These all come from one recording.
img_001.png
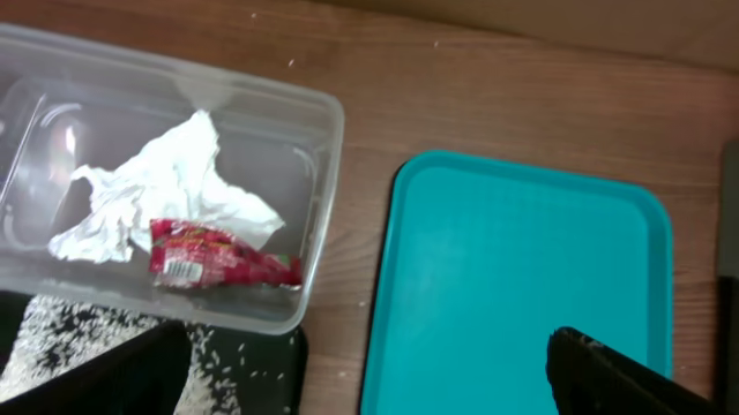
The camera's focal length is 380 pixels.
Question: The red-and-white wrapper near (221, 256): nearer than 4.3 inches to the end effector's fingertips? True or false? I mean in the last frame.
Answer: false

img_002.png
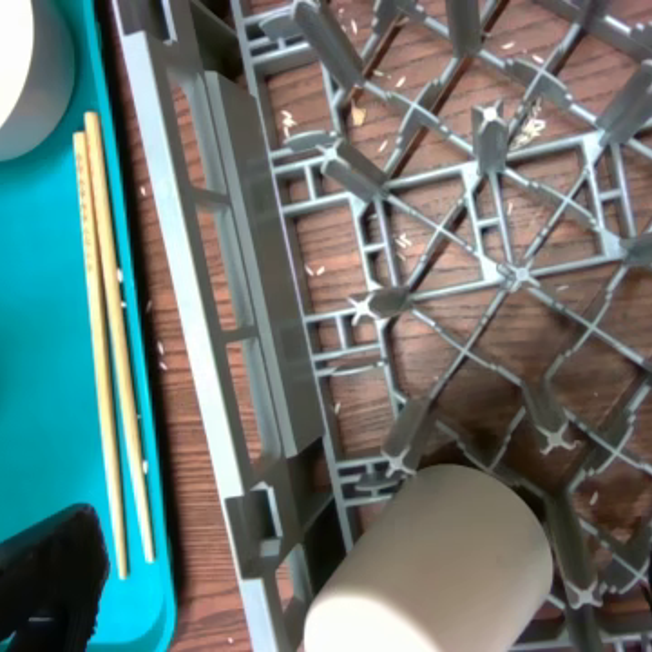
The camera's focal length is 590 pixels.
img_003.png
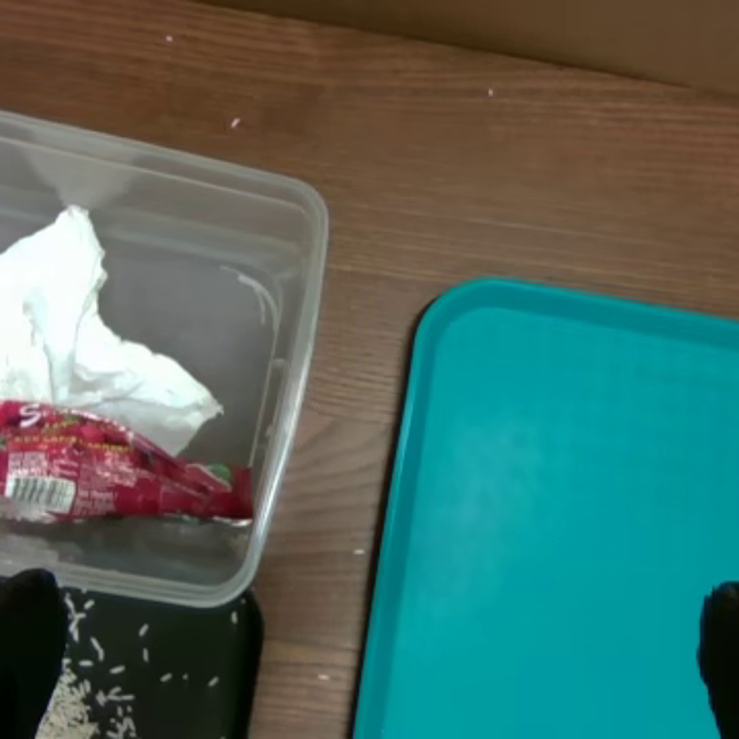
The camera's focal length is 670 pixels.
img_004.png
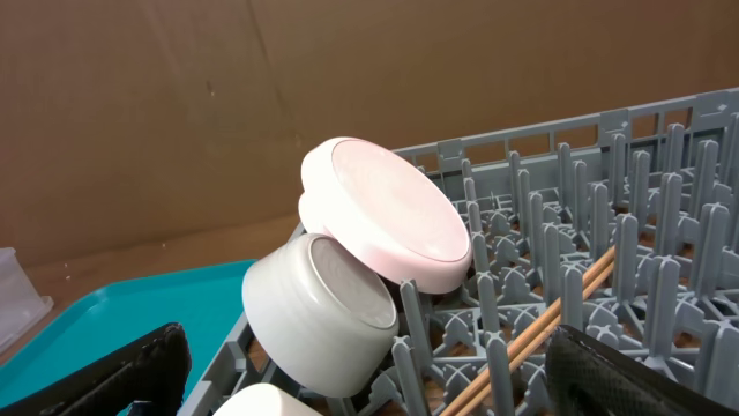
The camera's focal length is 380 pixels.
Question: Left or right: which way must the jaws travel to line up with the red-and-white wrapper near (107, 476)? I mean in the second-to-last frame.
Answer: left

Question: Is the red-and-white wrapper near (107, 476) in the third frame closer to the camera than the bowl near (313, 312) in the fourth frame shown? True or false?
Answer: false

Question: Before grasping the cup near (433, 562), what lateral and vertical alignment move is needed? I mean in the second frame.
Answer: right 0.8 inches / down 3.3 inches

